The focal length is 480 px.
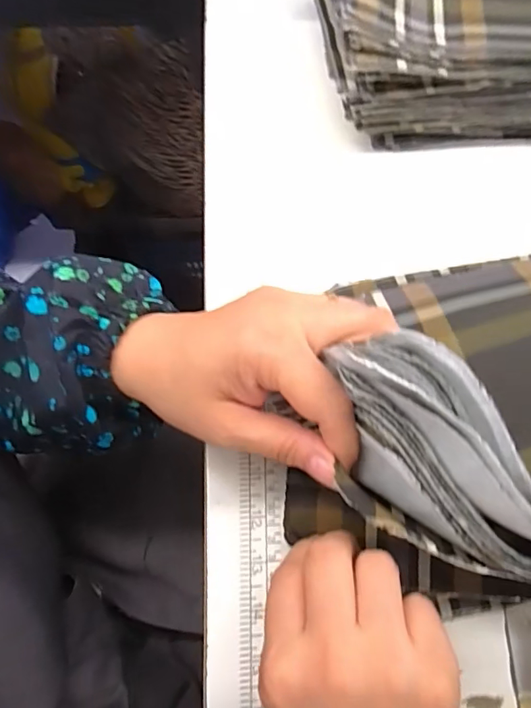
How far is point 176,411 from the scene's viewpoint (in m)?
0.24

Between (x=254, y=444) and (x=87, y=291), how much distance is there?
0.12m

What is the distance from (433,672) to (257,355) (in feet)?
0.47

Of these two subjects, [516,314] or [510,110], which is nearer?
[516,314]

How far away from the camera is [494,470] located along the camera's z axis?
0.18 meters

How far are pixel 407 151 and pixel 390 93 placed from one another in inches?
1.75

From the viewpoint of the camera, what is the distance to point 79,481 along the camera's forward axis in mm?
414

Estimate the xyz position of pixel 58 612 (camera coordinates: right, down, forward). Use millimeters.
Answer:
(-147, 187, 336)

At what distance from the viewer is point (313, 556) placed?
0.20 m

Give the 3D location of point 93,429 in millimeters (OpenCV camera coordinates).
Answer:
(-88, 42, 260)

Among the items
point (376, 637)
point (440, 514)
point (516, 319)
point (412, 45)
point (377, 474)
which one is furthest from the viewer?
point (412, 45)

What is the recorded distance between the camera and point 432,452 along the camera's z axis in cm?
19.8

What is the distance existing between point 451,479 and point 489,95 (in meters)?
0.28

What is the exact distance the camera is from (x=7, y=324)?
0.28 metres

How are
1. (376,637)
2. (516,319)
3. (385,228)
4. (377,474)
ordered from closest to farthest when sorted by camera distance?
(376,637) < (377,474) < (516,319) < (385,228)

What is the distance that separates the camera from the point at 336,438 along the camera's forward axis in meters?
0.21

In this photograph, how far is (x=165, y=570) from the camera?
1.327 feet

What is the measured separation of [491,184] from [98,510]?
0.41m

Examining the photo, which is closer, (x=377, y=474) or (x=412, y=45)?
(x=377, y=474)

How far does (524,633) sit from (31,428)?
0.30m

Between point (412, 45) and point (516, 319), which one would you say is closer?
point (516, 319)

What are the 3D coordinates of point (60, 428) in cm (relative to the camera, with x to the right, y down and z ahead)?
(-10.9, 4.3, 27.0)

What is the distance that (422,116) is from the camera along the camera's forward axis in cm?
35.7
